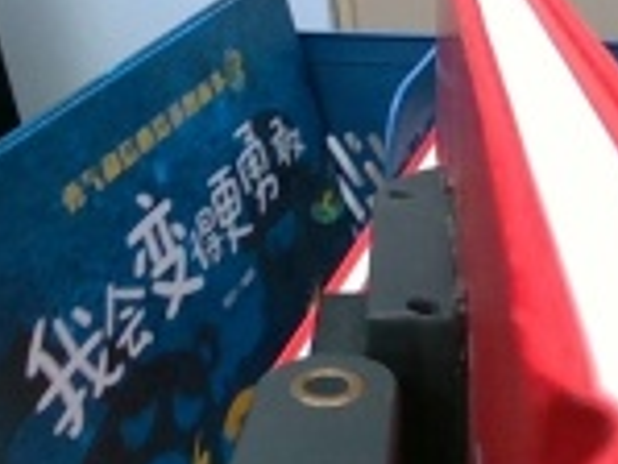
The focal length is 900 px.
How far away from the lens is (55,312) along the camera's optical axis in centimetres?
25.2

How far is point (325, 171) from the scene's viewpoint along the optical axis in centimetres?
39.2

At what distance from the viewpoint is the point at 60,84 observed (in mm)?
1924

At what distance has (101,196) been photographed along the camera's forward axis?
10.58 inches

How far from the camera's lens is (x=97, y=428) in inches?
10.41

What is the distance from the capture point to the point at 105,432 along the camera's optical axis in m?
0.268

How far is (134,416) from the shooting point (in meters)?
0.279

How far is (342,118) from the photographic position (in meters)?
0.390

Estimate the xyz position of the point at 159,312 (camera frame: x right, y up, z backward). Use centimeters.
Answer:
(-4.5, -2.5, -29.0)

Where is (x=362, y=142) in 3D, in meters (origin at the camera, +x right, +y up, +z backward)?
(0.025, 0.039, -0.392)

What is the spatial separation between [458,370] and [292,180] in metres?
0.279

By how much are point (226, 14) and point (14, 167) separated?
0.381 feet

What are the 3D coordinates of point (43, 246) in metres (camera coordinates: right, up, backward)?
(-0.069, -0.003, -0.248)

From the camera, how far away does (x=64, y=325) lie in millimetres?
253

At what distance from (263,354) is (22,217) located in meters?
0.126
